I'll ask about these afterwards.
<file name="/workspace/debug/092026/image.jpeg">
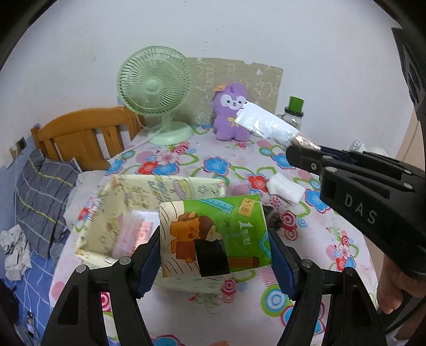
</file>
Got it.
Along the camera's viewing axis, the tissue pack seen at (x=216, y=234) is 9.9 cm out.
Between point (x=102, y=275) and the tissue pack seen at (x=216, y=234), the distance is 7.3 cm.
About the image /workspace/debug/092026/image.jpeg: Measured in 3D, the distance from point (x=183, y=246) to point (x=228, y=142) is 49.7 cm.
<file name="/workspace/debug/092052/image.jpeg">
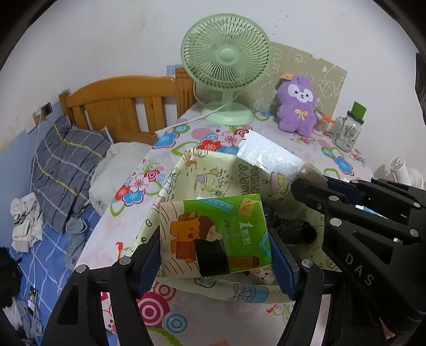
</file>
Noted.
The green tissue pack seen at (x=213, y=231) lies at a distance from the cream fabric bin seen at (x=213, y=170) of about 13.0 cm.
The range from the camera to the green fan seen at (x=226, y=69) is 30.8 cm.
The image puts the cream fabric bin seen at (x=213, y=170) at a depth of 22.0 cm.
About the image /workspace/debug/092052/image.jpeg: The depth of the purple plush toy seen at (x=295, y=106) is 42.1 cm.
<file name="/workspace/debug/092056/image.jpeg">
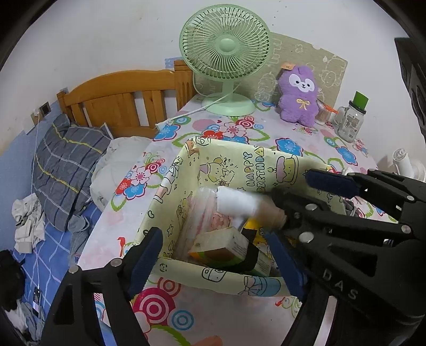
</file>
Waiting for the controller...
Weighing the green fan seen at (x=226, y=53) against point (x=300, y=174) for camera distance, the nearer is point (x=300, y=174).
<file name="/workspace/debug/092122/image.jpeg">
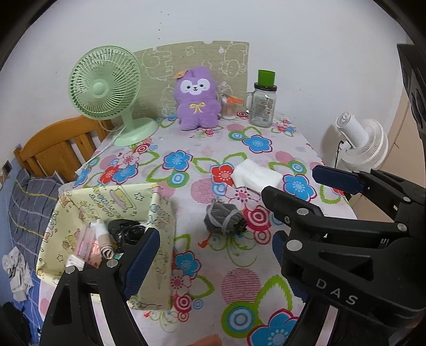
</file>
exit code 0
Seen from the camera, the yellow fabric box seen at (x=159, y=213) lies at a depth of 19.1 cm.
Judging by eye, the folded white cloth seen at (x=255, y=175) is 30.7 cm from the camera.
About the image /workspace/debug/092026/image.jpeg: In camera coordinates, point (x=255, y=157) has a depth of 49.3 cm.
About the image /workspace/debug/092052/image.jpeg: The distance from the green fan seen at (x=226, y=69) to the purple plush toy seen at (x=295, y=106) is 25.2 cm.
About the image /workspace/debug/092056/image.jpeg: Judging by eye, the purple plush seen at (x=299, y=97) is 39.9 cm from the camera.
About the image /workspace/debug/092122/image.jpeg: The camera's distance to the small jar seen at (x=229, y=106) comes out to 49.9 cm.
